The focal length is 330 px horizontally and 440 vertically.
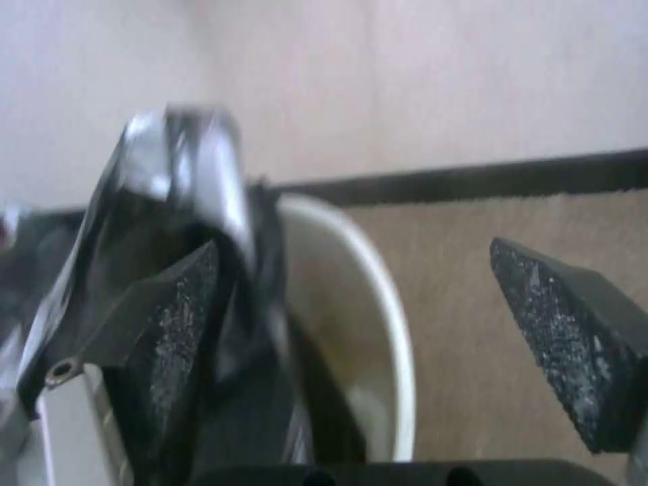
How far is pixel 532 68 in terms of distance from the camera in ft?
1.397

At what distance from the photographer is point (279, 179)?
653 mm

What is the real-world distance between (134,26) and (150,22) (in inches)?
1.05

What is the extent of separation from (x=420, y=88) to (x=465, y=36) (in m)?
0.078

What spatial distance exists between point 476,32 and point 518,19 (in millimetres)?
46

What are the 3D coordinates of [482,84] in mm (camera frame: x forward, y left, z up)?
(455, -221, 166)

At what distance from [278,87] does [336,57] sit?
10.4 centimetres

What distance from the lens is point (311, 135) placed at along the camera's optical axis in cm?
57.4

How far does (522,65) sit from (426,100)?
126 millimetres

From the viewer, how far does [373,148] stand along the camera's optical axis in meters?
0.567

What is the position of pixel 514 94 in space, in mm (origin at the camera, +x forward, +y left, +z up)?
(452, -264, 155)

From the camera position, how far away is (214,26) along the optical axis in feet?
1.536

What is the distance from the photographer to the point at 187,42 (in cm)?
49.1

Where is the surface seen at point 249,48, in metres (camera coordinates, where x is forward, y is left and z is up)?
(0.485, 0.112, 0.216)

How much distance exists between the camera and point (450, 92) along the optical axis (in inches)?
18.73

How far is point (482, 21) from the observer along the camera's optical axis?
0.406 m

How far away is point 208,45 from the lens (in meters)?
0.491

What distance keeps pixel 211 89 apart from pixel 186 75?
41 mm
